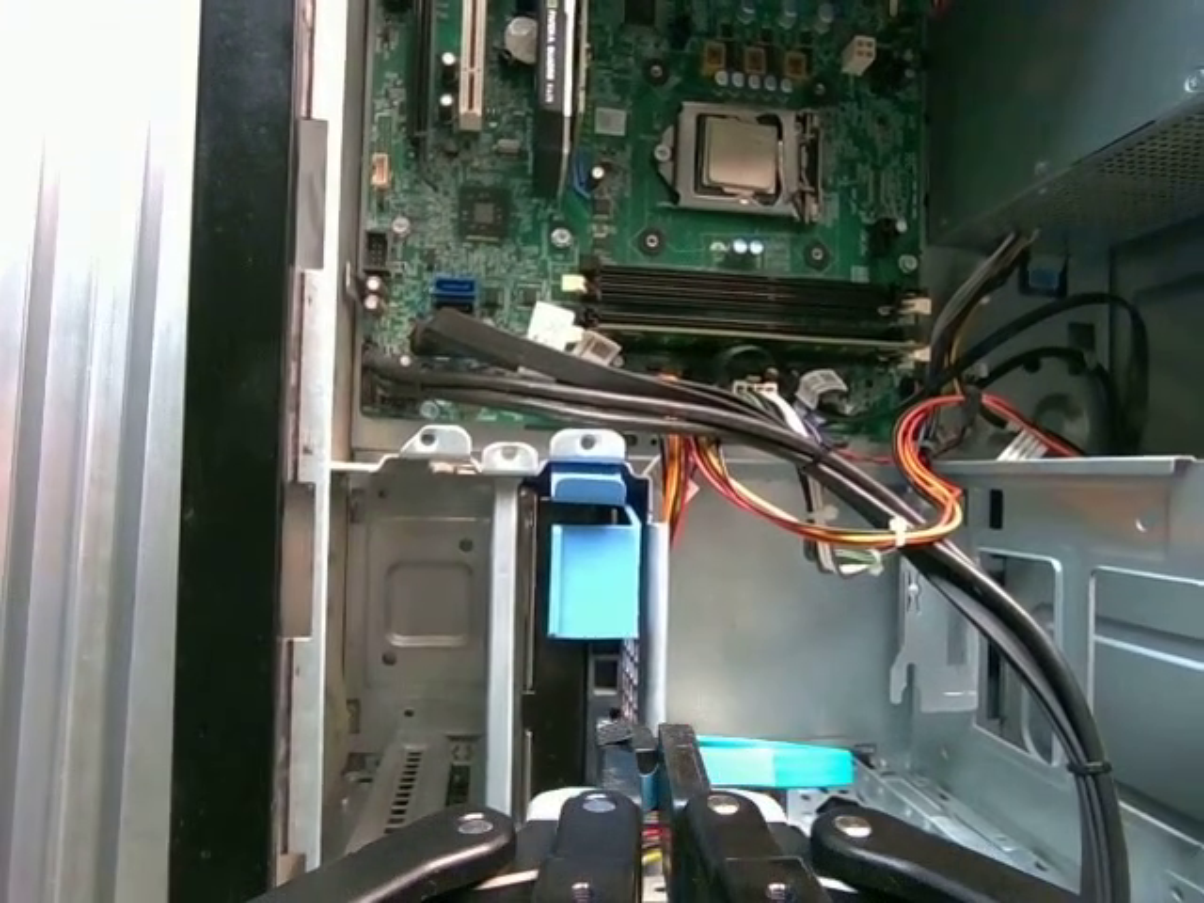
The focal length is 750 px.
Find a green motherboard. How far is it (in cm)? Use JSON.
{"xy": [742, 142], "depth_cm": 31.8}
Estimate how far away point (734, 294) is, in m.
0.315
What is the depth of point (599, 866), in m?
0.091
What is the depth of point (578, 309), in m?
0.303
